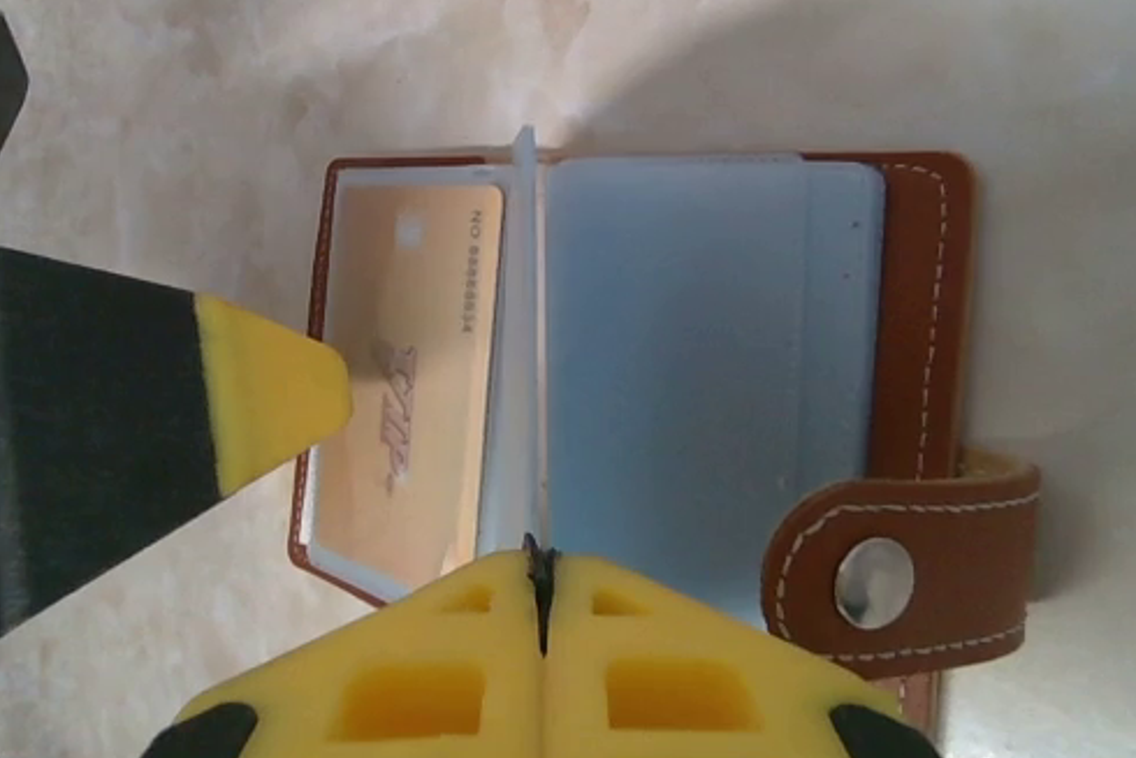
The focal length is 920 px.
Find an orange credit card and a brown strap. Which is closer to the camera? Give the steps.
Orange credit card: at (416, 249), depth: about 20.0 cm
Brown strap: at (967, 529), depth: about 10.4 cm
Comparison: 10.4 < 20.0
Closer to the camera: brown strap
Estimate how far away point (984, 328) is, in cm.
12.6
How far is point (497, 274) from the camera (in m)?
0.18
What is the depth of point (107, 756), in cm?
32.8
